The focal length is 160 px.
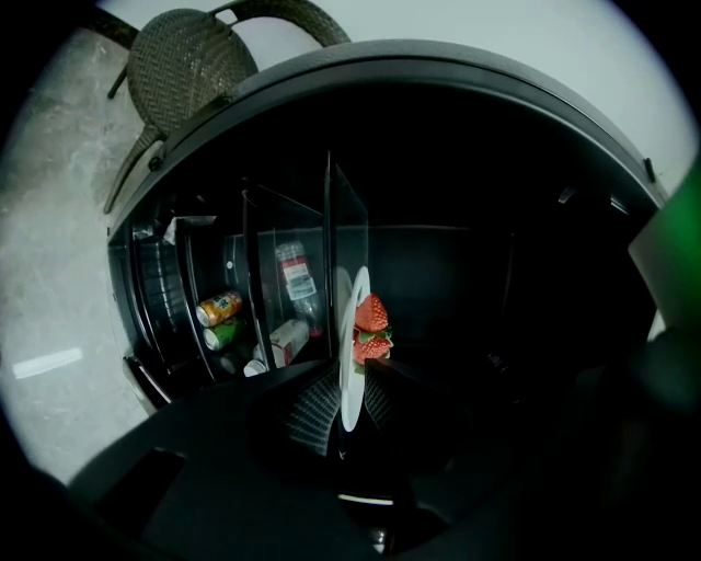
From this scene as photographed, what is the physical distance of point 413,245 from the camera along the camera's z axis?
327 mm

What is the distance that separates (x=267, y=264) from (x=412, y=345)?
0.39 meters

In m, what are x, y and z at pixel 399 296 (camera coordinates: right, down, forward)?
(0.102, 0.036, 0.351)

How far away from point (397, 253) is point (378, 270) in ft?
0.17

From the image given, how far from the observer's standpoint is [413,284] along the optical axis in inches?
13.46

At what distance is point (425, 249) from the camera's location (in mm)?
324

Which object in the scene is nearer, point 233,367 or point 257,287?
point 257,287

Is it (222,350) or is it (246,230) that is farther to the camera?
(222,350)

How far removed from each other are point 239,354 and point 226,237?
0.34m

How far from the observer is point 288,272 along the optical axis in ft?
1.13

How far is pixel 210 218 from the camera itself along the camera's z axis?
6.99 inches

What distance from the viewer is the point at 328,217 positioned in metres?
0.10

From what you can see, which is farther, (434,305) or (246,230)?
(434,305)

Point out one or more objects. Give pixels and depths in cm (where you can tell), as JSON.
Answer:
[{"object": "orange can", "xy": [219, 308], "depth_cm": 33.3}, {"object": "open fridge", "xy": [460, 252], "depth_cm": 31.3}, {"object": "plate", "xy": [351, 318]}, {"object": "bottle", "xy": [295, 279], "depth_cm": 35.0}, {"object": "green can", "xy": [223, 332], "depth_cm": 34.0}]

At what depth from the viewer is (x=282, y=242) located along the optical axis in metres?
0.35

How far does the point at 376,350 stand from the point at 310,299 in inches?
10.11

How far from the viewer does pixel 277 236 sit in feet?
1.16

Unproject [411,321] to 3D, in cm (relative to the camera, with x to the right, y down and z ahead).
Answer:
(13.4, 9.5, 35.7)
